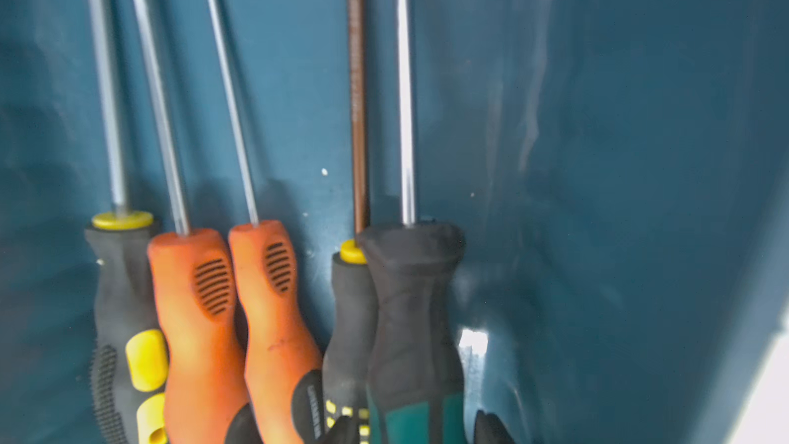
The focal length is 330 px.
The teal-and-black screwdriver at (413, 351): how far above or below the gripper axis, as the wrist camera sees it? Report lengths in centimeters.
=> Up: 3.1 cm
